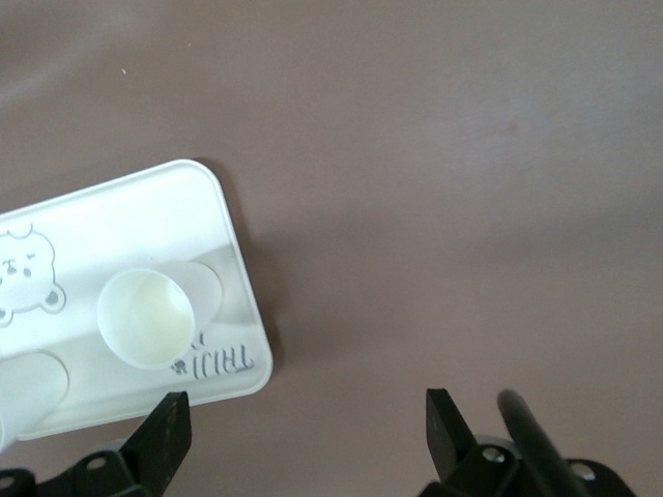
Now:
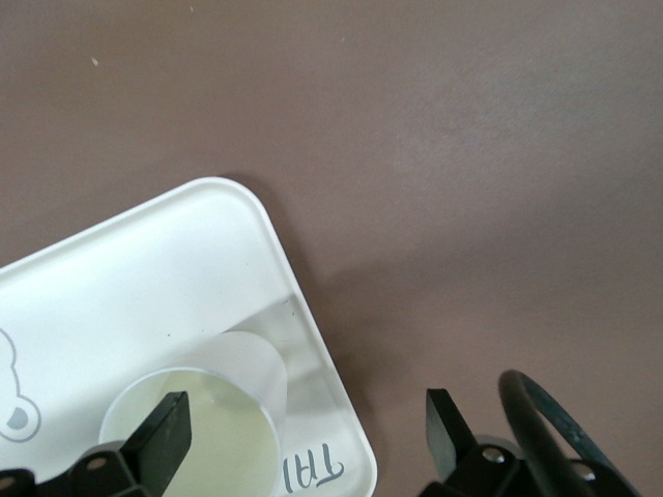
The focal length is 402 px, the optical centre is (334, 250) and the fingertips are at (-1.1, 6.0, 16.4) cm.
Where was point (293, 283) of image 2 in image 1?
[232, 237]
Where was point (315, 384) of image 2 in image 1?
[240, 306]
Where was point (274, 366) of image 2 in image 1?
[214, 288]
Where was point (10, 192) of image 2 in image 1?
[60, 151]
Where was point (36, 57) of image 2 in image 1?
[87, 64]
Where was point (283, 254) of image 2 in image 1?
[228, 217]
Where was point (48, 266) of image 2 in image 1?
[78, 202]
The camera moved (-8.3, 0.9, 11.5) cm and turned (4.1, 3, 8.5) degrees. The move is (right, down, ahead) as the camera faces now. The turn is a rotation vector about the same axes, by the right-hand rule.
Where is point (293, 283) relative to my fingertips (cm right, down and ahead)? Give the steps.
Same point in image 1: (232, 237)
Lens distortion: small
Without the rotation = (232, 237) rotated by (-4.1, -3, -8.5) degrees = (210, 283)
Disparity in x = 210 − 293 = -83 px
Pixels from centre = 210 − 334 = -124 px
Depth = (focal length × move right − pixels from centre × move ahead) / disparity = (402 × (-8.3) − (-124) × 11.5) / (-83) = (-3336.6 − (-1426)) / (-83) = -1910.6 / (-83) = 23.0 cm
Right of the camera = (x − centre x) × depth / focal length = (293 − 334) × 23.0 / 402 = -2.3 cm
Down from the camera = (y − centre y) × depth / focal length = (283 − 250) × 23.0 / 402 = 1.9 cm
Offset = (right, down, depth) − fingertips = (-2.3, 1.9, 23.0) − (-1.1, 6.0, 16.4) = (-1.2, -4.1, 6.6) cm
Between the fingers? no
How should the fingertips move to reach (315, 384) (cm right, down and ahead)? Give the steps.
Same point in image 1: (240, 306)
Lens distortion: small
Without the rotation = (240, 306) rotated by (-4.1, -3, -8.5) degrees = (228, 352)
Disparity in x = 228 − 315 = -87 px
Pixels from centre = 228 − 334 = -106 px
Depth = (focal length × move right − pixels from centre × move ahead) / disparity = (402 × (-8.3) − (-106) × 11.5) / (-87) = (-3336.6 − (-1219)) / (-87) = -2117.6 / (-87) = 24.3 cm
Right of the camera = (x − centre x) × depth / focal length = (315 − 334) × 24.3 / 402 = -1.1 cm
Down from the camera = (y − centre y) × depth / focal length = (384 − 250) × 24.3 / 402 = 8.1 cm
Offset = (right, down, depth) − fingertips = (-1.1, 8.1, 24.3) − (-1.1, 6.0, 16.4) = (0.0, 2.1, 7.9) cm
Between the fingers? no
